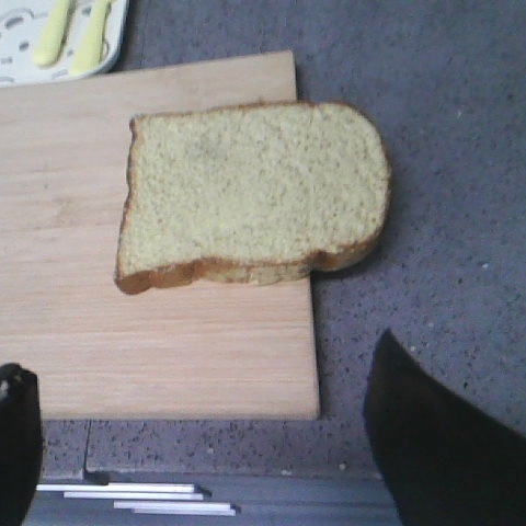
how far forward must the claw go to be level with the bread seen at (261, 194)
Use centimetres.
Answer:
17.6
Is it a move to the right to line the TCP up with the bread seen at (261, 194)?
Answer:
yes
